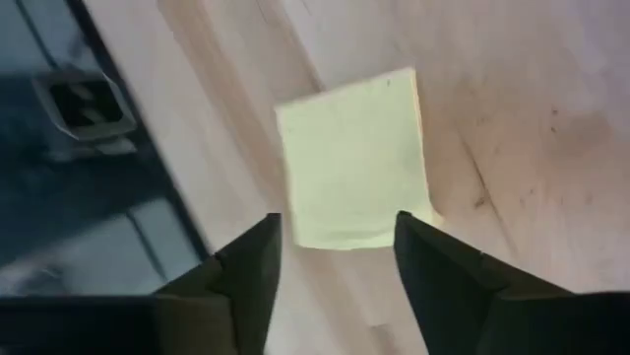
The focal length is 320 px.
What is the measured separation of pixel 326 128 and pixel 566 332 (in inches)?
5.17

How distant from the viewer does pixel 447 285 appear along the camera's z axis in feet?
0.24

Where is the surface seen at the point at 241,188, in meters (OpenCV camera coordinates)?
(-0.047, 0.008, 0.210)

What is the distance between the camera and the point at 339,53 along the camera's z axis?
6.05 inches

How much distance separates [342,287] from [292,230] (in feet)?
0.15

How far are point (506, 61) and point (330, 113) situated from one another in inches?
3.04

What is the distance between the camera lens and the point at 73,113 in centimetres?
19.7

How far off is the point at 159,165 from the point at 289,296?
5.50 inches

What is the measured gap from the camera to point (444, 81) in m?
0.13

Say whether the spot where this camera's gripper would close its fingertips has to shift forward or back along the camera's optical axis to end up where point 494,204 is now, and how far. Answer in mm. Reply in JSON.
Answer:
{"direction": "forward", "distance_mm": 28}

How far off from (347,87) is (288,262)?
0.12m

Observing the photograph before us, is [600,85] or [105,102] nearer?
[600,85]

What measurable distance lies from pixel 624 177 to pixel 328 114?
0.12 meters

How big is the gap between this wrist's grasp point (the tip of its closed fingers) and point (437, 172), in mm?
62

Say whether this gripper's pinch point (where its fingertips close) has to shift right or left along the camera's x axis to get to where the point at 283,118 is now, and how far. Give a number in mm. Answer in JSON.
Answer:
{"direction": "left", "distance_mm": 27}

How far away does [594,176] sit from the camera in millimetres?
117

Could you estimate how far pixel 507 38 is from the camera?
0.12 metres

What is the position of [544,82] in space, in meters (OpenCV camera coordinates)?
(0.086, -0.035, 0.117)

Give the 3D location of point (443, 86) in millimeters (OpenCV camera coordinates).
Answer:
(55, -38, 135)

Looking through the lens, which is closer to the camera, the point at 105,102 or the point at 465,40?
the point at 465,40

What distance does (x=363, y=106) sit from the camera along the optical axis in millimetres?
151

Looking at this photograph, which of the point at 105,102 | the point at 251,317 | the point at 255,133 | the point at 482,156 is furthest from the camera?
the point at 105,102

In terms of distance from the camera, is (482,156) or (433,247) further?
(482,156)

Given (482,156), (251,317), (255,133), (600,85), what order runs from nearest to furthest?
(251,317), (600,85), (482,156), (255,133)

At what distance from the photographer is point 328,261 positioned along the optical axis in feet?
0.62

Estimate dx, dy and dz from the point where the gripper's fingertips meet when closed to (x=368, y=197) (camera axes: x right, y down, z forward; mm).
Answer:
(17, -8, 52)

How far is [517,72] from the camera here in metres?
0.12
